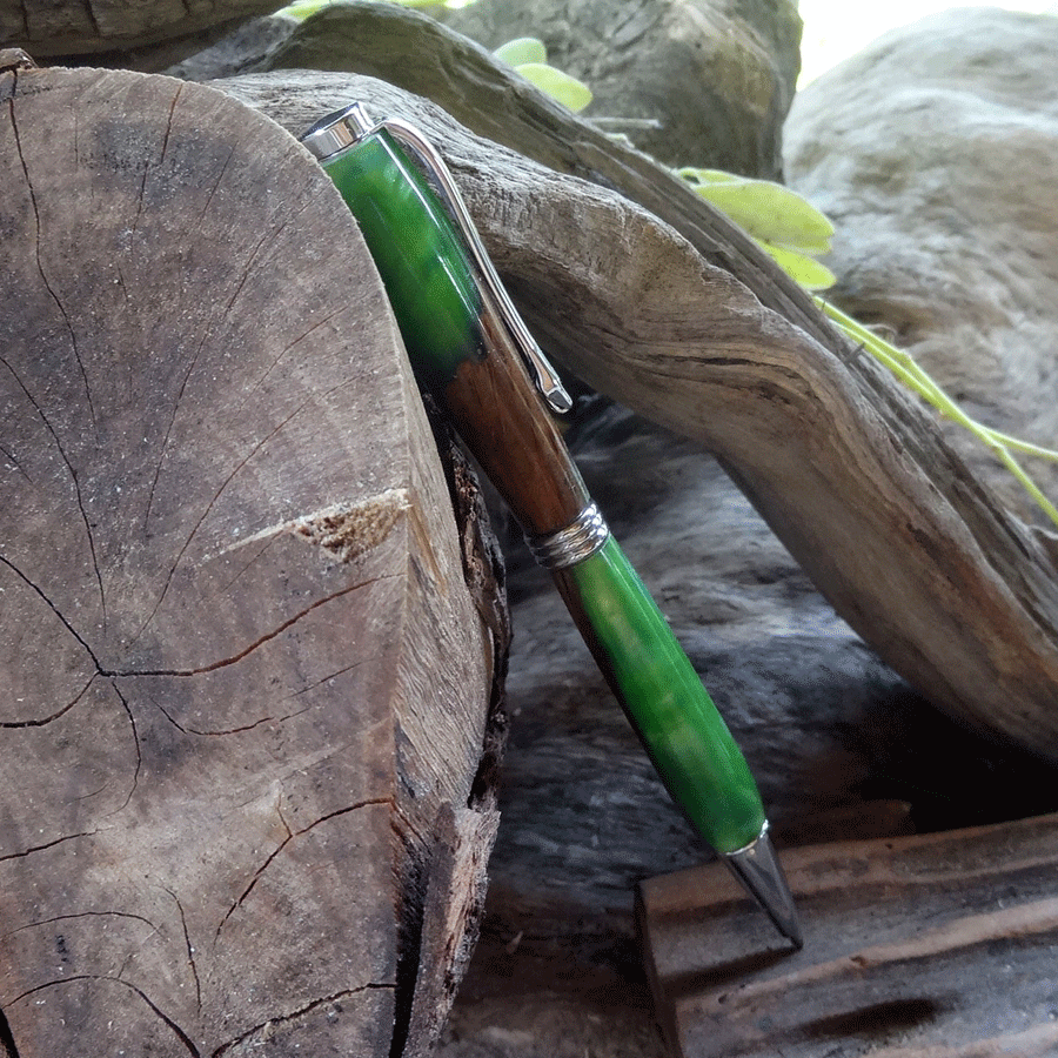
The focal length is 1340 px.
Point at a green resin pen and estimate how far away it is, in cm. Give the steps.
Pixel: (542, 474)
Edge pixels: (348, 109), (795, 944)
Span in the image = √((795 − 348)² + (944 − 109)²) = 947 px
Actual span ≈ 12.3 cm
Distance from the camera = focal length × actual span ÷ span in the image = 1340 × 12.3 ÷ 947 = 17.4 cm
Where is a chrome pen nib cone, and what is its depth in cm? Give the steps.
Pixel: (767, 884)
Edge pixels: (747, 845), (801, 948)
Span in the image = √((801 − 747)² + (948 − 845)²) = 116 px
Actual span ≈ 1.7 cm
Distance from the camera = focal length × actual span ÷ span in the image = 1340 × 1.7 ÷ 116 = 19.6 cm
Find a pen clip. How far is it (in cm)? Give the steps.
Pixel: (462, 220)
Edge pixels: (352, 105), (570, 408)
Span in the image = √((570 − 352)² + (408 − 105)²) = 373 px
Actual span ≈ 4.8 cm
Distance from the camera = focal length × actual span ÷ span in the image = 1340 × 4.8 ÷ 373 = 17.2 cm
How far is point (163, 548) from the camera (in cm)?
14.6
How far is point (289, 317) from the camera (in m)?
0.151
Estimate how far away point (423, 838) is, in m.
0.146
